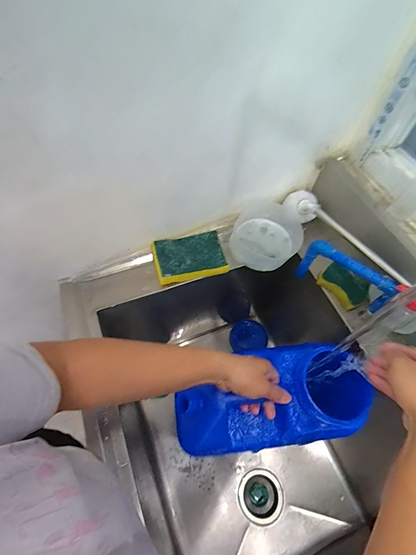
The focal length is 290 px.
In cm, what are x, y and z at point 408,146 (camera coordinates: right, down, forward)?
(46.7, -30.5, 67.1)

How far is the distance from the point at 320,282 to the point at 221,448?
0.380 meters

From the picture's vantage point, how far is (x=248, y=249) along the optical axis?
2.064 feet

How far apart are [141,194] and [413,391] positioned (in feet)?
1.551

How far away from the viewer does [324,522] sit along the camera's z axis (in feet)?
2.319

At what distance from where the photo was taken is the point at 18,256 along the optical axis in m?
0.502

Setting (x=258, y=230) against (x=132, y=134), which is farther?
(x=258, y=230)

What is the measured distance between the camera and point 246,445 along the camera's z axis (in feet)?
1.564

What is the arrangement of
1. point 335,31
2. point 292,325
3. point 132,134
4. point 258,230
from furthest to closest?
point 292,325, point 258,230, point 335,31, point 132,134

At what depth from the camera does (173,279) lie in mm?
586

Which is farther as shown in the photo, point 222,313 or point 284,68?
point 222,313

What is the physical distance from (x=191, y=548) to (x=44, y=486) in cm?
66.8

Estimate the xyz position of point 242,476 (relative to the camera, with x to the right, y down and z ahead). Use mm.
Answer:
(90, 521, 756)

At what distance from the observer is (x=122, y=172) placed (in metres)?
0.444

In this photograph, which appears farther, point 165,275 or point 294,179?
point 294,179

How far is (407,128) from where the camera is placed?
579 mm

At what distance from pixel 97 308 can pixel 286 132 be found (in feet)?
1.616

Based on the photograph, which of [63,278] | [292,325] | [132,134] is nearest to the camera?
[132,134]

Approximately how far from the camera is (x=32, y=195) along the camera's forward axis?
0.406 m

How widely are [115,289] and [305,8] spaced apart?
538 millimetres

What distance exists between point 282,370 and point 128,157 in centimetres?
42.6

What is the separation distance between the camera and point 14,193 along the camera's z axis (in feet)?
1.284

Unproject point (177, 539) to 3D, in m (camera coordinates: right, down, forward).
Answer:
(-0.071, 0.619, 0.681)
